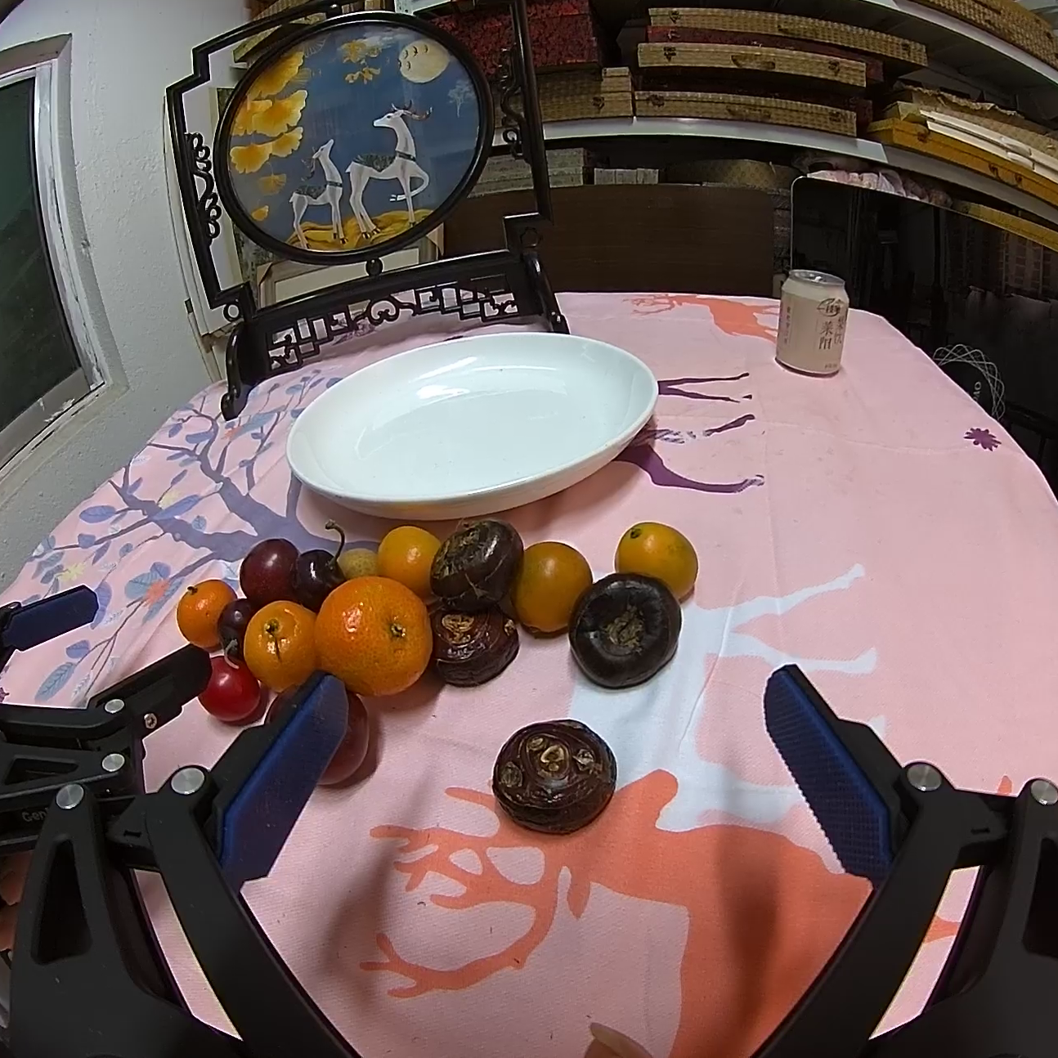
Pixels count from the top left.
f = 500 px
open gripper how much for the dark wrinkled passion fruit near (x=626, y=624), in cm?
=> Roughly 4.2 cm.
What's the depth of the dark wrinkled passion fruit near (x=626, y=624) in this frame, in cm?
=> Roughly 18.8 cm.
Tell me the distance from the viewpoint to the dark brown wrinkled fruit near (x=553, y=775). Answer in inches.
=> Roughly 5.7 in.
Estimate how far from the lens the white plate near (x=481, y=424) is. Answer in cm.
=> Roughly 35.7 cm.
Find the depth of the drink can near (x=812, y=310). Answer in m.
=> Roughly 0.366 m.
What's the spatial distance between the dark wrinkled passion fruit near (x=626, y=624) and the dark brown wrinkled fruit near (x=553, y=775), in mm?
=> Roughly 65 mm.
